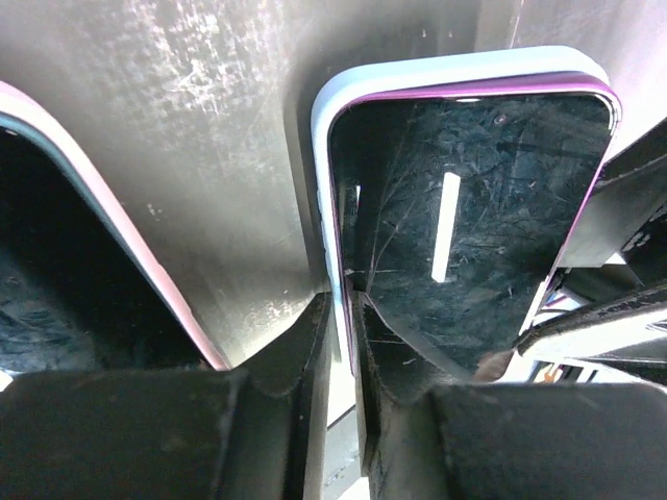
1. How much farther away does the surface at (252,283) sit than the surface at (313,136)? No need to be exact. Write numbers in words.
One inch
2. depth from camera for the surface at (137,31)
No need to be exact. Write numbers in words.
Three inches
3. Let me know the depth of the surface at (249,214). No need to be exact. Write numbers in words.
Four inches
